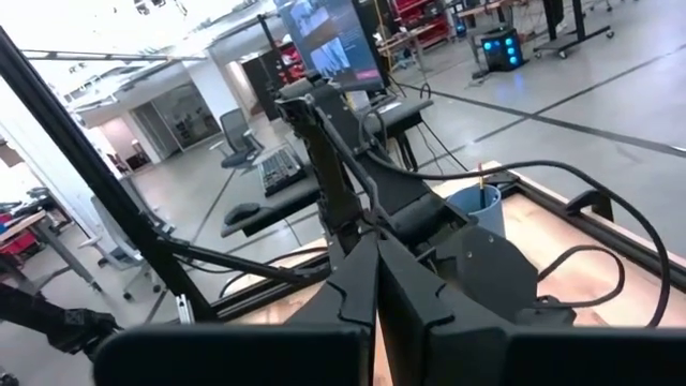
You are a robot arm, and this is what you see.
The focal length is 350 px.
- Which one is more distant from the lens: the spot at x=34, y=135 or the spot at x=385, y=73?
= spot at x=34, y=135
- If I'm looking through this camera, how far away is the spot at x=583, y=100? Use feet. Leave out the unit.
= 9.8
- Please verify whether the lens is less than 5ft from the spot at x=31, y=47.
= No.
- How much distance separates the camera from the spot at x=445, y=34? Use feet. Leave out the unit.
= 18.2
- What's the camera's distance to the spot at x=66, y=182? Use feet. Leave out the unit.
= 9.9
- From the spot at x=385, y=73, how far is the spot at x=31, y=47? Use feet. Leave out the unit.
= 13.6
